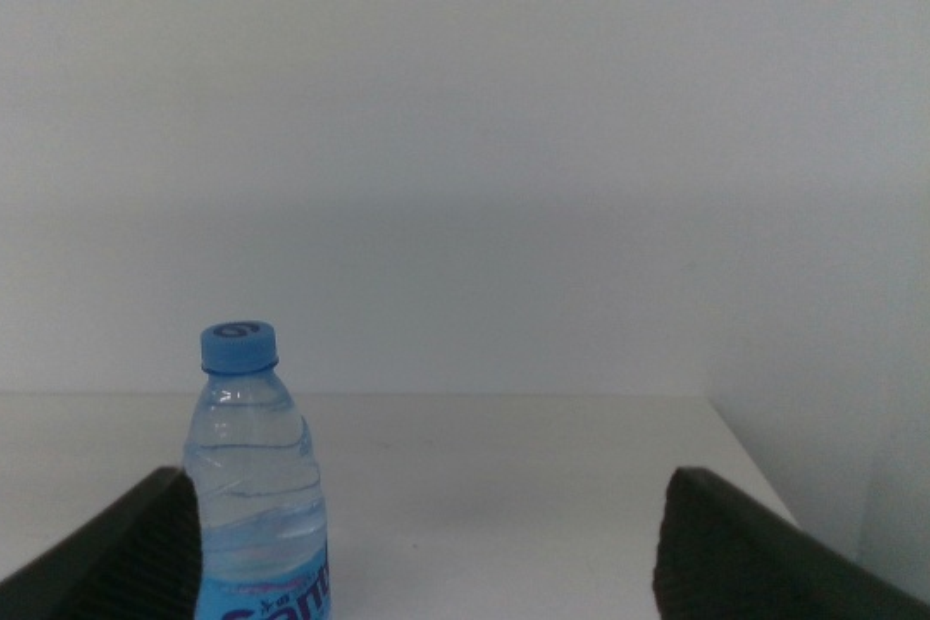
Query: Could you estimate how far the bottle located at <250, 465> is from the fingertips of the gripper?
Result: I'd put it at 0.217 m.
